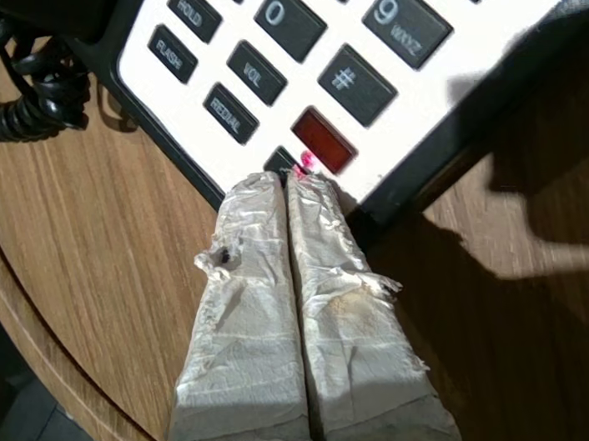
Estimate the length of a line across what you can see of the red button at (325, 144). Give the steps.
Physical size: about 1.4 cm
Edge pixels: (299, 118), (346, 165)
Size in pixels = sqrt((346 - 299)^2 + (165 - 118)^2) = 66 px
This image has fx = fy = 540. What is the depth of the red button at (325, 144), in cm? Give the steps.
Depth = focal length * physical size / size in pixels = 540 * 1.4 / 66 = 11.5 cm
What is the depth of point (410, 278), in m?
0.148
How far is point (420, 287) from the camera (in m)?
0.147
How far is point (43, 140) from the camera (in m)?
0.210
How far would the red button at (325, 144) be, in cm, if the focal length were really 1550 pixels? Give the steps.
Depth = focal length * physical size / size in pixels = 1550 * 1.4 / 66 = 32.9 cm
